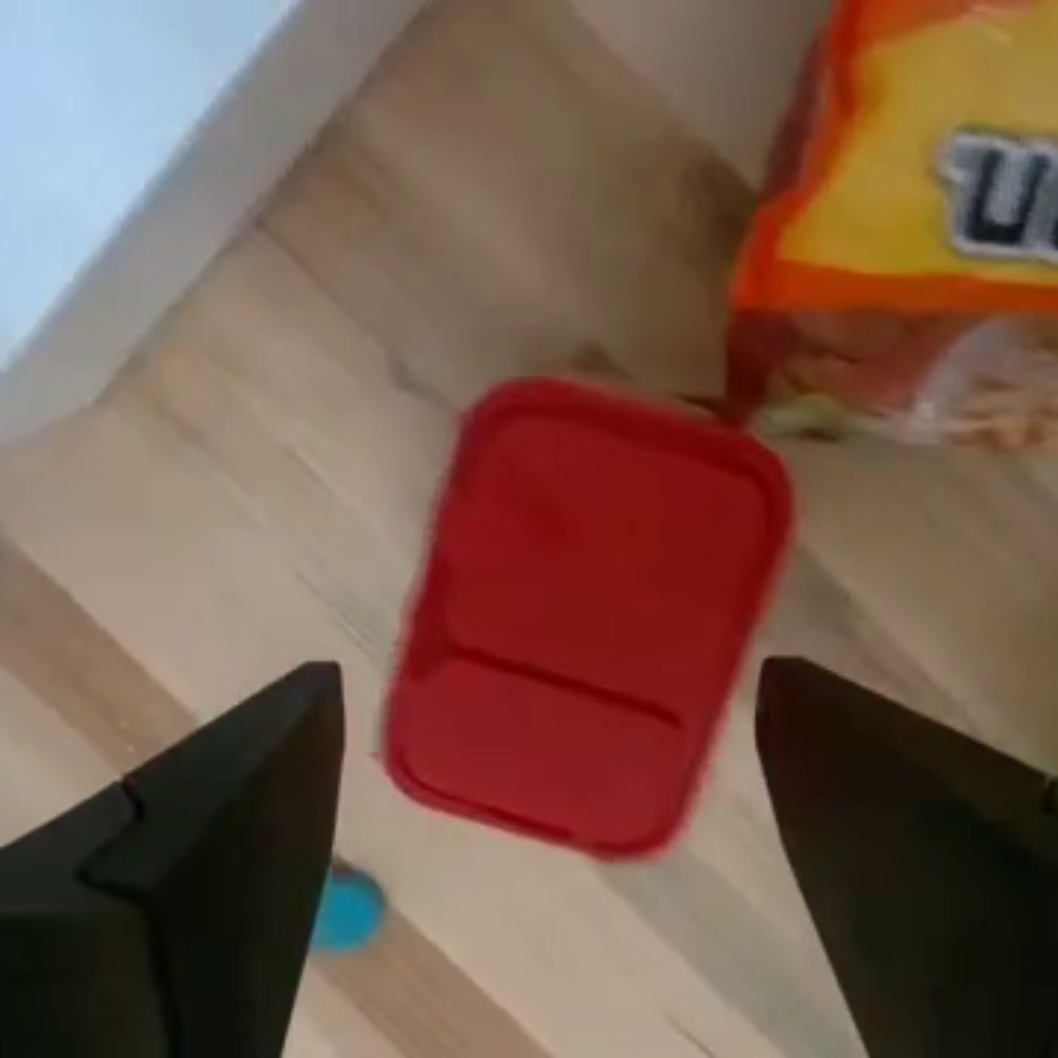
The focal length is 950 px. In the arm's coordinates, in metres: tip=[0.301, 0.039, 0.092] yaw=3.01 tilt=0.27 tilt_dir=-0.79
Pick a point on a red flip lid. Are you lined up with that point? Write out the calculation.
Red flip lid: pixel (612, 518)
Spot straight below the gripper: (589, 644)
Offset right in the image ≈ 0.003 m
Offset up in the image ≈ 0.018 m
Image right, in the arm's axes = (cos(yaw), sin(yaw)) = (cos(3.01), sin(3.01)) = (-0.991, 0.131)
Image up, in the arm's axes = (-sin(yaw), cos(yaw)) = (-0.131, -0.991)
Move = offset right * image right + offset up * image up = 0.003 * (-0.991, 0.131) + 0.018 * (-0.131, -0.991) = (-0.005, -0.017) m
Target = tip + move = (0.301, 0.039) + (-0.005, -0.017) = (0.296, 0.022) m
Length of the move = sqrt((-0.005)^2 + (-0.017)^2) = 0.018 m
Lined up (within 0.02 m)? 0.018 < 0.02, so yes
